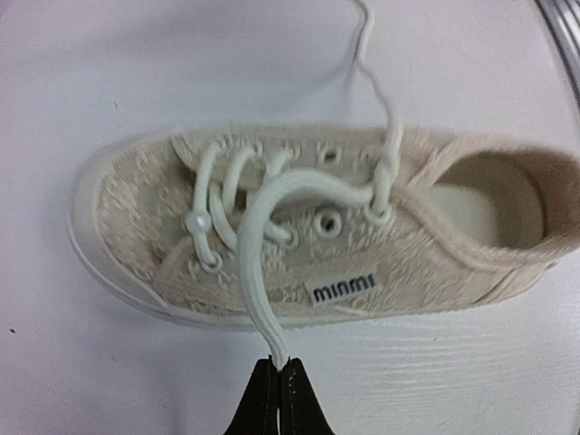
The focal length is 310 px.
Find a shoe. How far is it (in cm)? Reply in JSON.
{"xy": [436, 251], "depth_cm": 8.5}
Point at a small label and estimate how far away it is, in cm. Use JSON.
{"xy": [331, 289], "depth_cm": 9.9}
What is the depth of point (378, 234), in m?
0.09
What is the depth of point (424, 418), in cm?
13.5
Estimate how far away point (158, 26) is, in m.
0.21
